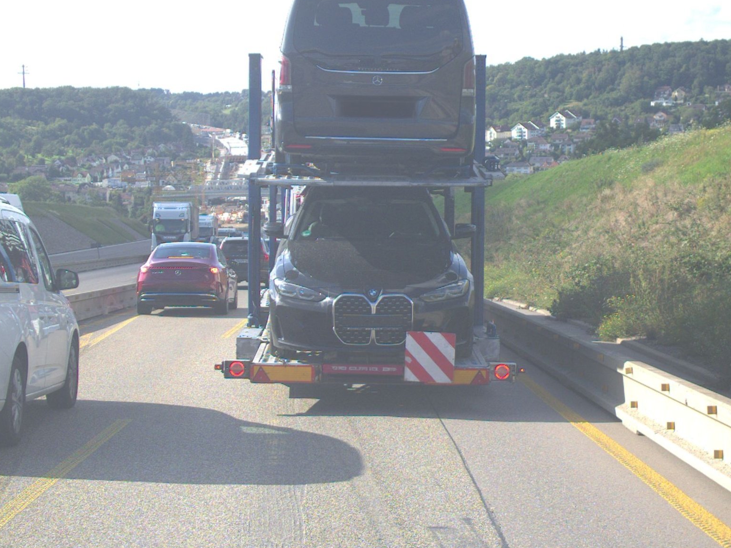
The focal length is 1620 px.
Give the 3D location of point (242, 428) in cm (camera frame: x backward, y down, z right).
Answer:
(-1303, 124, -99)

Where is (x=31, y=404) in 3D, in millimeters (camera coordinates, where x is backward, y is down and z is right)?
(-11855, 947, -2448)

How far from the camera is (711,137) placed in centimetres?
7018

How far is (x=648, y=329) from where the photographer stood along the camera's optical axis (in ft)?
78.3

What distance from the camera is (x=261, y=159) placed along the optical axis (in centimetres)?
1706

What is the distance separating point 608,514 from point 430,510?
0.99 metres

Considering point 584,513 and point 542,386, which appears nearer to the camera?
point 584,513

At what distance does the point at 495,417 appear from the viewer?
1383cm

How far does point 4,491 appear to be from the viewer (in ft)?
32.3

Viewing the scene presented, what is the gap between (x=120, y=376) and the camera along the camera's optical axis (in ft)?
58.4

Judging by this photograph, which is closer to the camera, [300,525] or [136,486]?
[300,525]

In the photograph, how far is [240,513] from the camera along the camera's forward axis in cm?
905

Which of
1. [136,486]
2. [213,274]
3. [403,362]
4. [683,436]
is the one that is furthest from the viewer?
[213,274]

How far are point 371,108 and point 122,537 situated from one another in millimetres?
6661

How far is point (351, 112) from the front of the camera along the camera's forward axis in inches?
561

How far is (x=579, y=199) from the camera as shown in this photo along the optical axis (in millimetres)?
77465

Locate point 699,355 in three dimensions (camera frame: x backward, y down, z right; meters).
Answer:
(-19.52, 0.98, 4.00)

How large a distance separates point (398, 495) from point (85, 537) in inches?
88.0

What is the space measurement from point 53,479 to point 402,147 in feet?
17.1

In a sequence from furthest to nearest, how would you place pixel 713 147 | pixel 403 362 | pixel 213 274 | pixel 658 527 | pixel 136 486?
pixel 713 147 > pixel 213 274 > pixel 403 362 > pixel 136 486 > pixel 658 527

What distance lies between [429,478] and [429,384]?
3272 millimetres

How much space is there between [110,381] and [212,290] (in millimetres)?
14364
